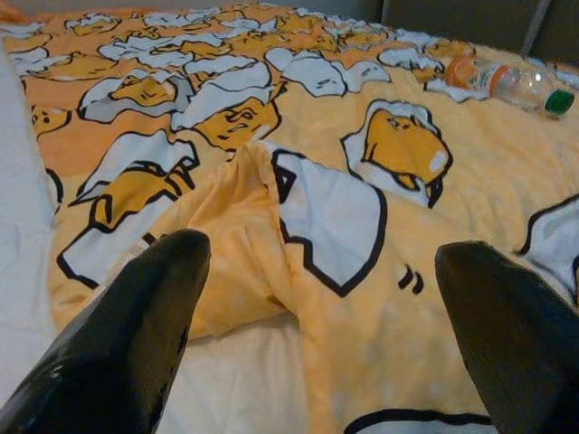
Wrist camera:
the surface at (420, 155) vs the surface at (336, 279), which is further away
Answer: surface at (420, 155)
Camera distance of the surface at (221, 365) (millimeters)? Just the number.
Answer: 222
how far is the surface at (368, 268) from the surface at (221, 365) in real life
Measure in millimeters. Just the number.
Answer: 109
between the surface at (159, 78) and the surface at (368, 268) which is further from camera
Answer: surface at (159, 78)
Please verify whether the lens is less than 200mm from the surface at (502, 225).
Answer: no
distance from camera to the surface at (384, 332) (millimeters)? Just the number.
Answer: 214
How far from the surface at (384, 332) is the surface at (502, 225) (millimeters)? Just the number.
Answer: 200
